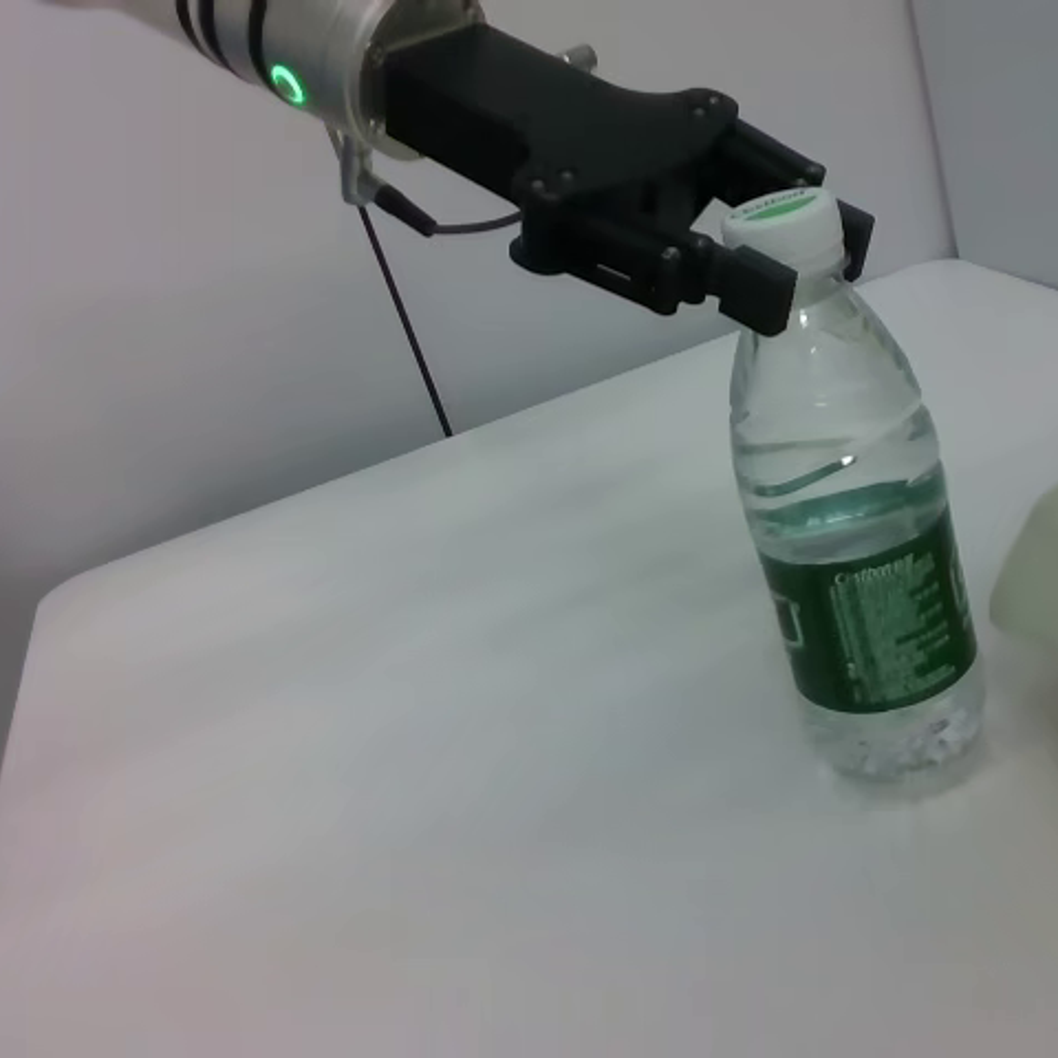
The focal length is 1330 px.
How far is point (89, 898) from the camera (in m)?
0.485
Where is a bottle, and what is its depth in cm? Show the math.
Location: (838, 472)
Edges: (785, 193), (899, 777)
Size in the image = sqrt((899 - 785)^2 + (777 - 193)^2) = 595 px
Actual size: about 18.3 cm
Distance from the camera = focal length * actual size / size in the image = 1330 * 18.3 / 595 = 40.9 cm
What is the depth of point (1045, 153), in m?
0.740
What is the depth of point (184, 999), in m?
0.422
